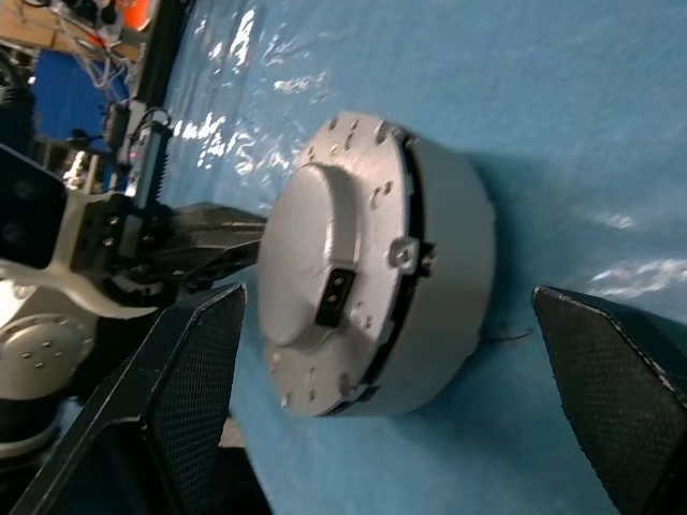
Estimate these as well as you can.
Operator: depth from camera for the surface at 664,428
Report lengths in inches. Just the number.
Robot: 2.4
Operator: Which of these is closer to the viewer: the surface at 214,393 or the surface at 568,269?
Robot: surface at 214,393
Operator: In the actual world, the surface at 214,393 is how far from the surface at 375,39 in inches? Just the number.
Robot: 7.6
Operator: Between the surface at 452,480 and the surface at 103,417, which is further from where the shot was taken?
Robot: surface at 452,480
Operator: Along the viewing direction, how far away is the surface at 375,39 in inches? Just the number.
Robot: 8.3
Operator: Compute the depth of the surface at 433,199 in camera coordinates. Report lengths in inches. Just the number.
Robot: 4.1
